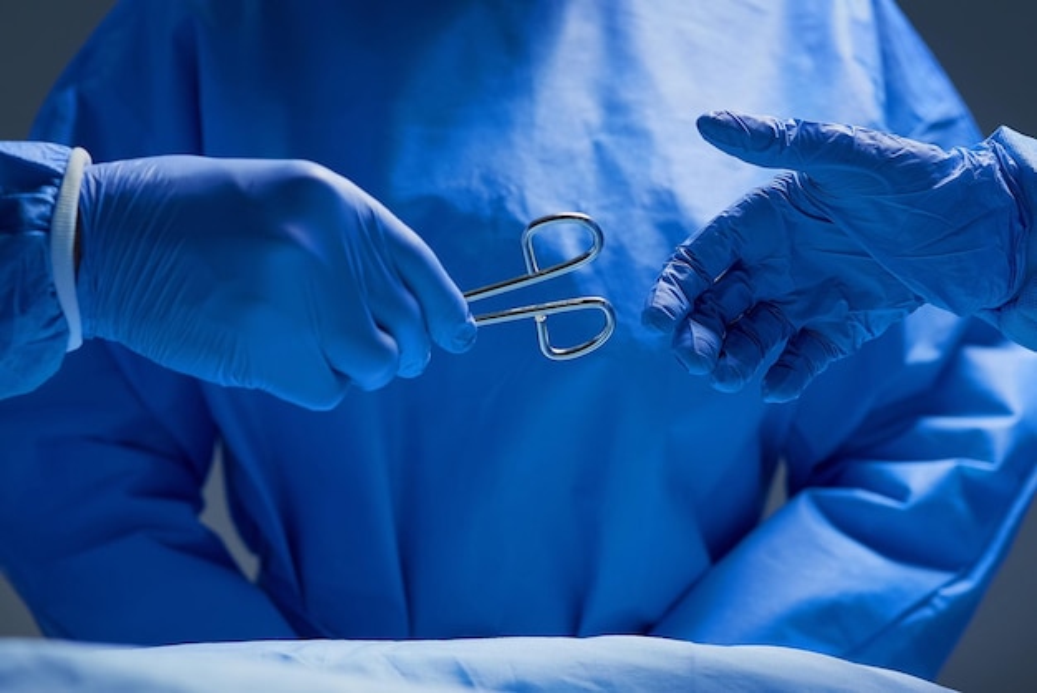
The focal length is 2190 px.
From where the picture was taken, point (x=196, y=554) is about 100.1cm away.
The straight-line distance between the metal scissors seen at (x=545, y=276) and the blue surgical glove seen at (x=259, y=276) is 11.3cm.
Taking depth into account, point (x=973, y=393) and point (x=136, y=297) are 38.8cm apart.
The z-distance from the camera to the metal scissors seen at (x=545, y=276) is 86.2cm.
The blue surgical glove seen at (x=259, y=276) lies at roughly 83.3cm from the camera.
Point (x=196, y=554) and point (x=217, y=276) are 21.0cm apart.
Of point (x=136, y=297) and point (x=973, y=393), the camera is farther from point (x=973, y=393).
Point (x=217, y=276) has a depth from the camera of 83.3cm.
